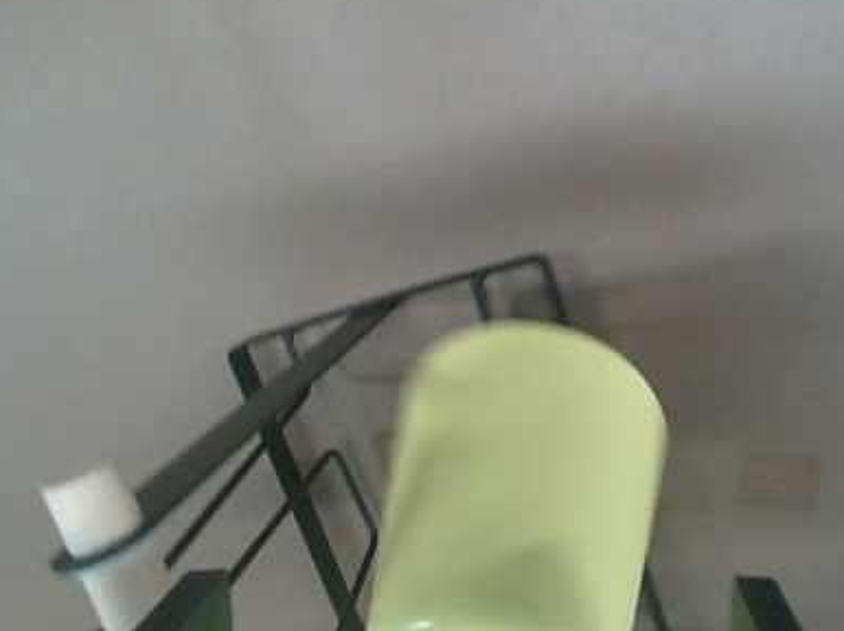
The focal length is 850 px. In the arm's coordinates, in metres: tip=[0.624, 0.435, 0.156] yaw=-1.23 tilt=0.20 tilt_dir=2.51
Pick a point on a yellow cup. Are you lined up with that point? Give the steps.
Yellow cup: pixel (531, 430)
Where the gripper would land: (512, 533)
Error right in the image ≈ 0.000 m
Error up in the image ≈ 0.016 m
Image right, in the arm's axes = (cos(yaw), sin(yaw)) = (cos(-1.23), sin(-1.23)) = (0.334, -0.942)
Image up, in the arm's axes = (-sin(yaw), cos(yaw)) = (0.942, 0.334)
Move = error right × image right + error up × image up = 0.000 × (0.334, -0.942) + 0.016 × (0.942, 0.334) = (0.015, 0.005) m
New position = tip + move = (0.624, 0.435) + (0.015, 0.005) = (0.639, 0.440) m
Length of the move = √(0.015² + 0.005²) = 0.016 m
Lined up (within 0.02 m)? 0.016 < 0.02, so yes
